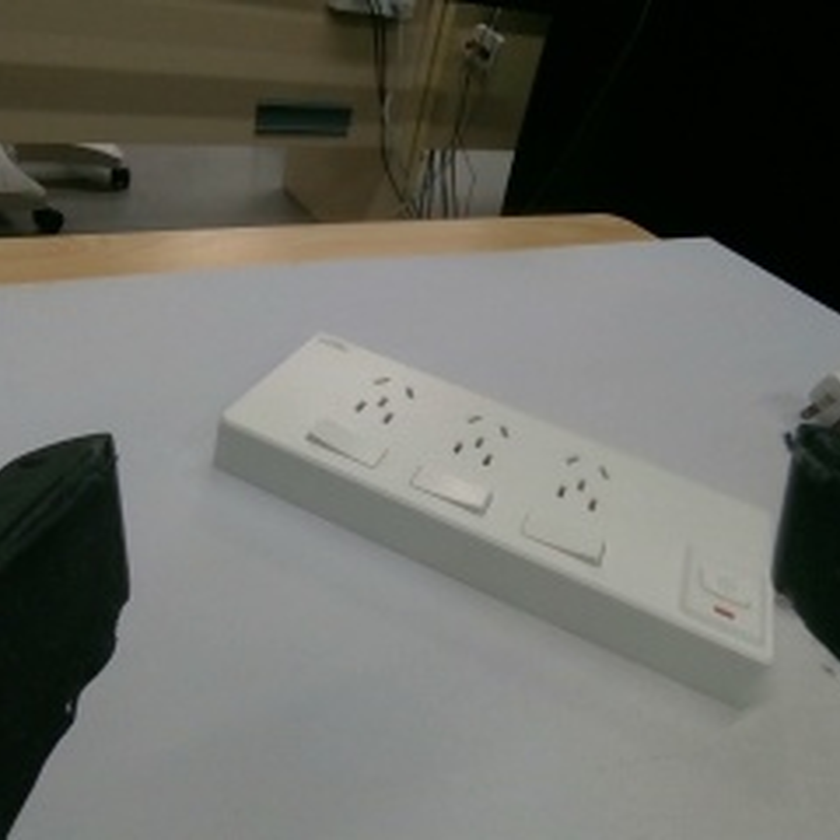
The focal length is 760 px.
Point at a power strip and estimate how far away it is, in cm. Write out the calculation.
Pixel: (505, 488)
Edge pixels: (259, 383), (771, 618)
Apparent size = sqrt((771 - 259)**2 + (618 - 383)**2) = 563 px
Physical size ~ 21.0 cm
Depth = focal length * physical size / apparent size = 760 * 21.0 / 563 = 28.3 cm
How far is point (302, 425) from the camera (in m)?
0.300
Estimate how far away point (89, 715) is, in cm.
21.4
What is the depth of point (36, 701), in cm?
7.3
